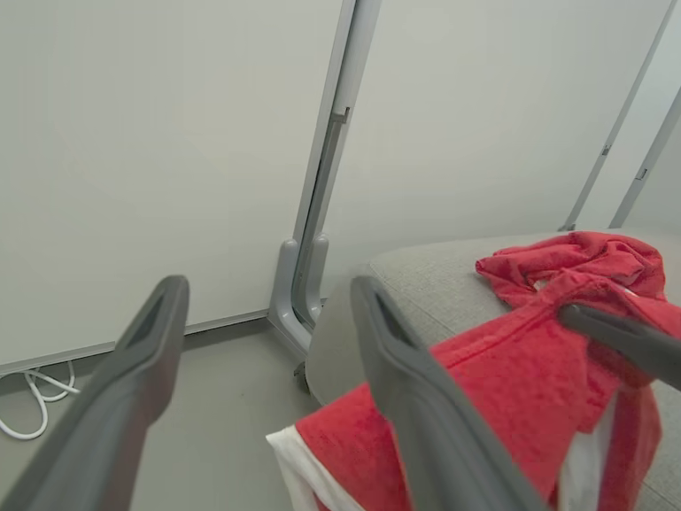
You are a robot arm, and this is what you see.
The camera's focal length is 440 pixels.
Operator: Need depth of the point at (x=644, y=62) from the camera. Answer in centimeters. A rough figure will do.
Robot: 135 cm
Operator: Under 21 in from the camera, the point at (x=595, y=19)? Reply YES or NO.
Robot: NO
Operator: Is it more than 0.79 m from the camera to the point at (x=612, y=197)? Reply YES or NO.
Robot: YES
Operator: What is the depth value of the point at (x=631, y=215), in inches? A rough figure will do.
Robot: 58 in
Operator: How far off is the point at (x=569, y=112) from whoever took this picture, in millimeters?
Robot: 1238 mm
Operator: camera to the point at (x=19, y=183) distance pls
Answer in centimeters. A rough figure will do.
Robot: 50 cm
